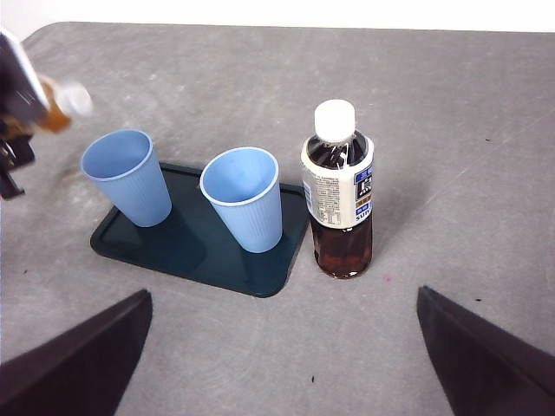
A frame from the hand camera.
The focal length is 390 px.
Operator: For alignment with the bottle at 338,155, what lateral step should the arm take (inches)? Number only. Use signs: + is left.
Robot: -1.6
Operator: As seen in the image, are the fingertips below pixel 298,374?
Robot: no
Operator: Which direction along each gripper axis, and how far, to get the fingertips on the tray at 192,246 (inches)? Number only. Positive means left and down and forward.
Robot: (4.5, 5.8, 12.9)
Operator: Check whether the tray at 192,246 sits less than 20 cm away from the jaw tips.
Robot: no
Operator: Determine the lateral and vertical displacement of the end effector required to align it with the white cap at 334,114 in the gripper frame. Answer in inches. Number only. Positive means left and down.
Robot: (-1.4, -1.2)
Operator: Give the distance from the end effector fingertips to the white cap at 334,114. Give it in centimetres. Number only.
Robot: 19.8
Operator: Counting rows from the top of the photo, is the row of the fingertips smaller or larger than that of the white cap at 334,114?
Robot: larger
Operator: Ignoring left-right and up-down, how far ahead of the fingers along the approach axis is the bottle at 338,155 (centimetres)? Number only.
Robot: 19.4
